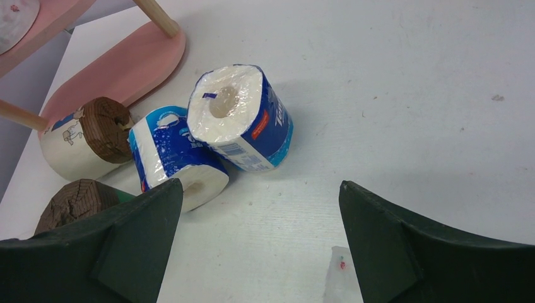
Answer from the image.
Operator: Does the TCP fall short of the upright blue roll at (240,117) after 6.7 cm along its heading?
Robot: yes
